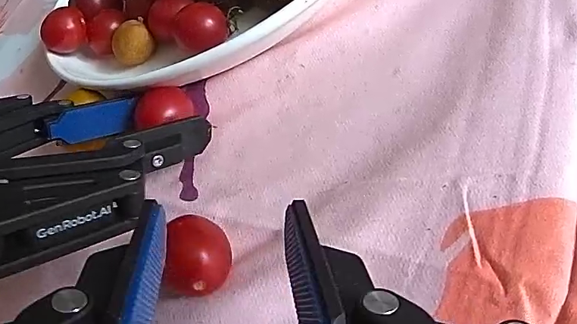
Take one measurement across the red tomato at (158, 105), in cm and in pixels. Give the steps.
Real span ≈ 2.9 cm
Edge pixels: (134, 112), (191, 98)
Span in pixels = √((191 - 134)² + (112 - 98)²) = 59 px
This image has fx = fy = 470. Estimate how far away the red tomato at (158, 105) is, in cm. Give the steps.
Depth = focal length · real span / span in pixels = 470 · 2.9 / 59 = 23.1 cm
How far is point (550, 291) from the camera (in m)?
0.11
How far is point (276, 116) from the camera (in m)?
0.22
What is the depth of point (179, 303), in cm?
17.6
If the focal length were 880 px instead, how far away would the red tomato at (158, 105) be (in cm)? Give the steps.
Depth = focal length · real span / span in pixels = 880 · 2.9 / 59 = 43.3 cm
